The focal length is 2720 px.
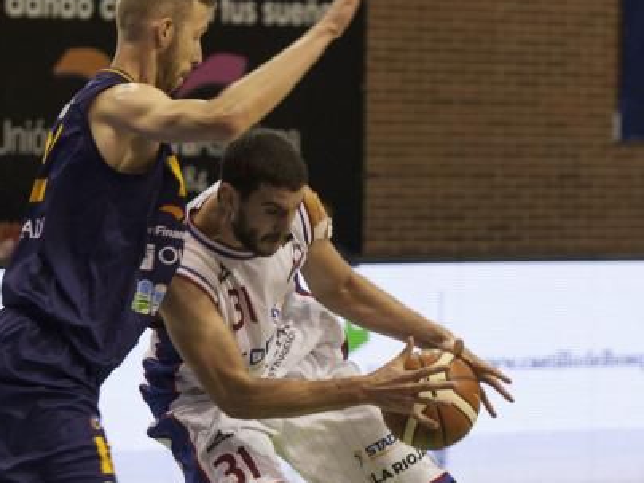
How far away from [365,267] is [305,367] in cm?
935

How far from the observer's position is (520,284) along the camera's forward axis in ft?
57.0

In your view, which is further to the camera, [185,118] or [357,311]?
[357,311]

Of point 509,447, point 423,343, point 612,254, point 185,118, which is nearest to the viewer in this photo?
point 185,118

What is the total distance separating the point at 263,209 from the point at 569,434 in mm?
11101

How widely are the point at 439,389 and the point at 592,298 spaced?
1139 cm

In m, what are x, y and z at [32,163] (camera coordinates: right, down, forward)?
(-2.03, -0.55, 19.10)

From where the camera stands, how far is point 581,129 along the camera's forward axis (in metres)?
21.9

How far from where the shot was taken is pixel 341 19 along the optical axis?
19.5 ft

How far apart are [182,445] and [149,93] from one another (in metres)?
1.21

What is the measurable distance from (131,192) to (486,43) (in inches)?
602

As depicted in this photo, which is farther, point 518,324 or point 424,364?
point 518,324

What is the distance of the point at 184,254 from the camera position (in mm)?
6692

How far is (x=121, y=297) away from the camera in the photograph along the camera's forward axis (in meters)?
6.36

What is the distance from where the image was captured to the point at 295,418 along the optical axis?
694cm

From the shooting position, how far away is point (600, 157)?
22022 mm

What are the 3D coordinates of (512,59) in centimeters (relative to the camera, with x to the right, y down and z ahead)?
(150, -143, 2155)

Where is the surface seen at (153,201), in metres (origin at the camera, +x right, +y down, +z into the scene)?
(-0.39, -0.09, 6.33)

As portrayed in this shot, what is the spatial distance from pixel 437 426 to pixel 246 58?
13206 millimetres

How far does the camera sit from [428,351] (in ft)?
22.8

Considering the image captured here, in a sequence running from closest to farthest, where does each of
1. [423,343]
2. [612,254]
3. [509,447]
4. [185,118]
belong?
[185,118], [423,343], [509,447], [612,254]

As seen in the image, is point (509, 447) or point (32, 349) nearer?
point (32, 349)

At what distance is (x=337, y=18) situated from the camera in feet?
19.5
